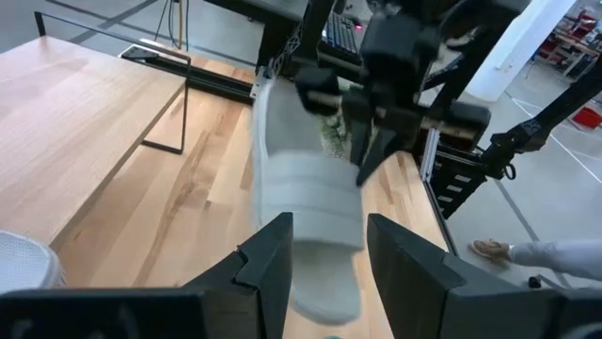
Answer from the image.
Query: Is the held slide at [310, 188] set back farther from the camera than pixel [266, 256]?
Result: yep
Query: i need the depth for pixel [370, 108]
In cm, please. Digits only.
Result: 28
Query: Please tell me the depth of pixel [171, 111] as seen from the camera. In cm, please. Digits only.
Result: 60
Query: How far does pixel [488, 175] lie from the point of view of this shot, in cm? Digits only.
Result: 83
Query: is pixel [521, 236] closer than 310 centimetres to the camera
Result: yep
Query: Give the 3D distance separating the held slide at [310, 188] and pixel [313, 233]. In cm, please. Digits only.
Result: 4
